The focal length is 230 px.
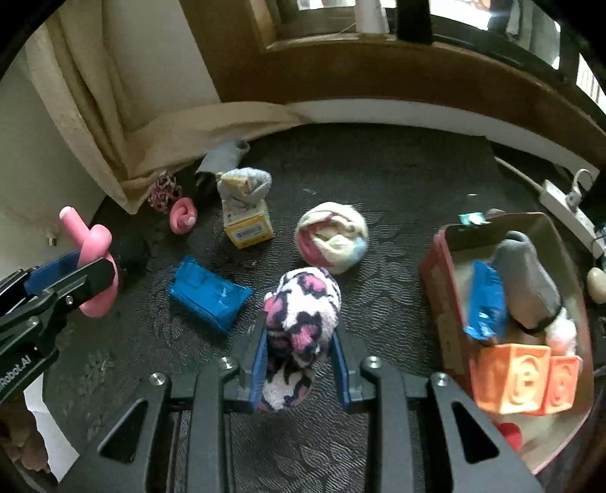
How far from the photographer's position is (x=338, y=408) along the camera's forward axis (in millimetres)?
166

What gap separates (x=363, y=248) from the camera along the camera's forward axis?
8.13 inches

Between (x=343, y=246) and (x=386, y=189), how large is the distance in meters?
0.123

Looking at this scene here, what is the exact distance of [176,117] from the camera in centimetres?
33.5

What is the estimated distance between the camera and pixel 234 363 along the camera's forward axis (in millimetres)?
77

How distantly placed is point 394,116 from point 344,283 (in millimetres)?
314

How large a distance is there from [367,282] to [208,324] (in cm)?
17.0

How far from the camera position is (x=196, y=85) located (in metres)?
0.310

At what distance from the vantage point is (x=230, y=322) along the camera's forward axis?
0.217 metres

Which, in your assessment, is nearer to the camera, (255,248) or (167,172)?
(255,248)

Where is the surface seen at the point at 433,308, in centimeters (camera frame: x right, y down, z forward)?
(12.3, 4.5, 18.3)

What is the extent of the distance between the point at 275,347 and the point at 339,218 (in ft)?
0.451

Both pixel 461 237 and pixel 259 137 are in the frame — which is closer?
pixel 461 237

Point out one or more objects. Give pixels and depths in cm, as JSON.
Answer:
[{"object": "red container", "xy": [439, 288], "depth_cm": 16.8}, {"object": "blue packet", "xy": [208, 296], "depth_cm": 22.0}]

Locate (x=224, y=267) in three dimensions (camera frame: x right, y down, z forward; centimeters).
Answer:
(-8.5, 1.0, 25.9)

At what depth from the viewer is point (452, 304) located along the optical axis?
143 millimetres

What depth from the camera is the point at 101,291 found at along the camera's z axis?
0.325ft

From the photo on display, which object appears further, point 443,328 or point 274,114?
point 274,114
